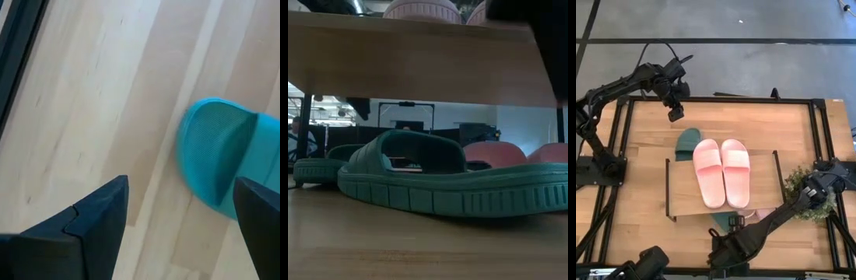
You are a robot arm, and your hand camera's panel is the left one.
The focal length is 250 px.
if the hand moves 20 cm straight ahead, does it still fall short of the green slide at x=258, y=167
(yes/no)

no

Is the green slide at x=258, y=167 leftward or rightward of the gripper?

right

